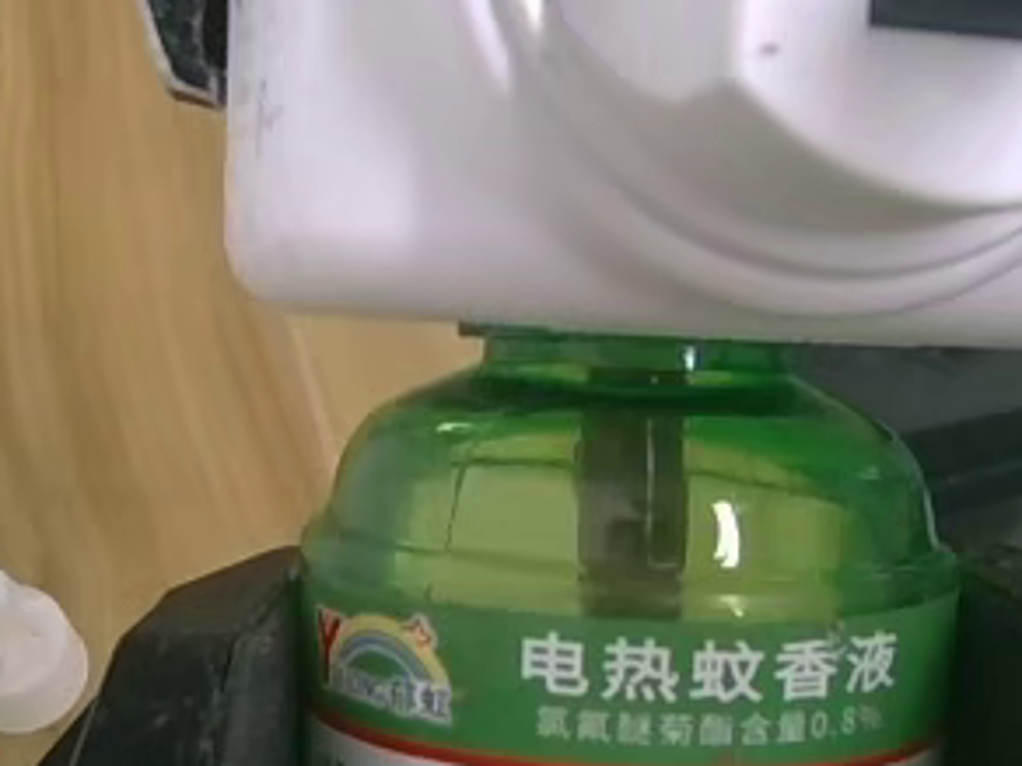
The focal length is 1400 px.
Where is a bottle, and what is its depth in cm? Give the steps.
Position in the image: (642, 505)
Edge pixels: (306, 659), (942, 695)
Size in pixels = sqrt((942 - 306)**2 + (695 - 659)**2) = 637 px
Actual size ~ 3.8 cm
Depth = focal length * actual size / size in pixels = 1400 * 3.8 / 637 = 8.4 cm
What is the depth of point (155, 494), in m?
0.31
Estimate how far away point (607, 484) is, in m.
0.08
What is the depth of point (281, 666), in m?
0.08
